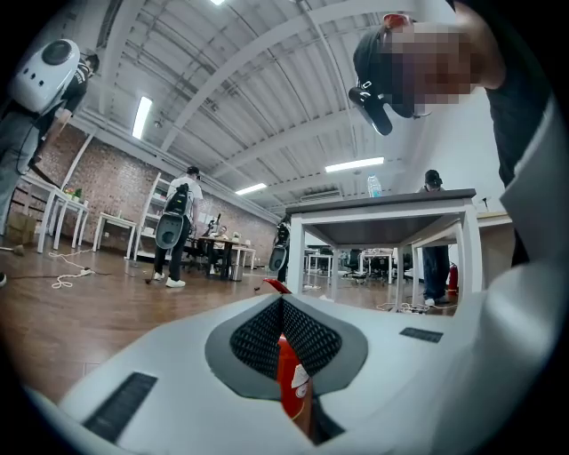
Estimate the distance that separates the spot at (398, 184) and the spot at (233, 133).
[A] 513 centimeters
[B] 306 centimeters
[C] 861 centimeters
Answer: A
Given 400 centimeters, is the spot at (233, 133) nearer the camera than that?
[A] Yes
[B] No
Answer: A
How much distance separates the camera from the spot at (388, 152)?
[A] 250 centimeters
[B] 123 centimeters
[C] 508 centimeters
[D] 1033 centimeters
Answer: A
Tell which is farther away: the spot at (398, 184) or the spot at (345, 128).
[A] the spot at (345, 128)
[B] the spot at (398, 184)
Answer: B
